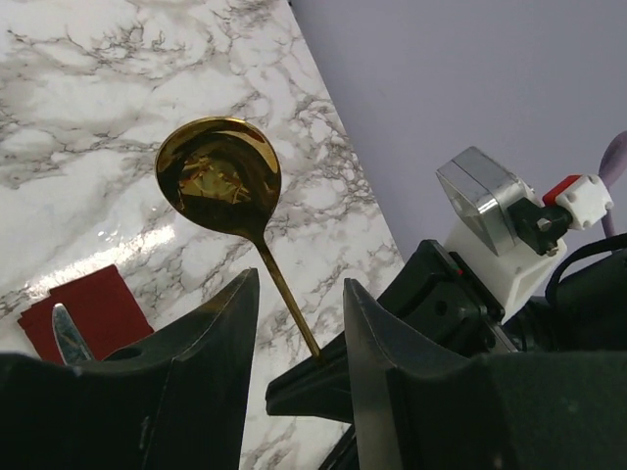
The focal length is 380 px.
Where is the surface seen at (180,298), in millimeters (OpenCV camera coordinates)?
(-157, 68, 444)

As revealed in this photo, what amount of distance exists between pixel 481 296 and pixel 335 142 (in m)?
0.549

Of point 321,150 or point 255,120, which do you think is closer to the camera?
point 255,120

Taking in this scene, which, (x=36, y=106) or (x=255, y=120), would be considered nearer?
(x=36, y=106)

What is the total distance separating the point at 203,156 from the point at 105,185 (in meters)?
0.345

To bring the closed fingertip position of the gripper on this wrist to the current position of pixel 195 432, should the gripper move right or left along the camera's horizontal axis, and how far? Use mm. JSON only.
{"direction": "left", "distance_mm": 17}

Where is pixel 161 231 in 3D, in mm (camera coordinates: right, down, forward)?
(-180, -9, 445)

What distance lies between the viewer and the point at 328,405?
0.721 ft

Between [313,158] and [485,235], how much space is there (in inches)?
19.67

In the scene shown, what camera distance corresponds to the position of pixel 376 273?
705mm

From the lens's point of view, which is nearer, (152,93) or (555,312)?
(555,312)

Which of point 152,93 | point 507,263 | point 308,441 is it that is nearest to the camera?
point 507,263

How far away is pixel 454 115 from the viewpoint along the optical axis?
2.109ft

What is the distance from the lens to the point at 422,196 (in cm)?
72.6

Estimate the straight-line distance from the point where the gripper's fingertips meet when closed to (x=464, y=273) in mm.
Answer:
105

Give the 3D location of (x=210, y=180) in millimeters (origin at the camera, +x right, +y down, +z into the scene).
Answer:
(-37, -20, 132)

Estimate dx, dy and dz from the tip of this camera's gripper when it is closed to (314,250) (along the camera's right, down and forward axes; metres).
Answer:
(0.004, -0.002, 0.460)

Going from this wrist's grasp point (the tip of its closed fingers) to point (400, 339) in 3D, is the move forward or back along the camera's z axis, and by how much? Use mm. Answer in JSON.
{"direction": "back", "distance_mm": 62}

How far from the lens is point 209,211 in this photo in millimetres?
138

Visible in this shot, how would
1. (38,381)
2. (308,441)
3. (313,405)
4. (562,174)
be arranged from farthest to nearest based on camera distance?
(562,174), (308,441), (313,405), (38,381)

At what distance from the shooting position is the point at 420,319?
0.195 metres

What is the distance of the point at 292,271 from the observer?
1.867 ft

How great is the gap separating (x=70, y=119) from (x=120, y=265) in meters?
0.163

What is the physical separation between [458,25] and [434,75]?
3.11 inches

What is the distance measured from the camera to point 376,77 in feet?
2.288

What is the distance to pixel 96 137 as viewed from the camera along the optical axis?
0.417 m

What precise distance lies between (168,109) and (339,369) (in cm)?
41.6
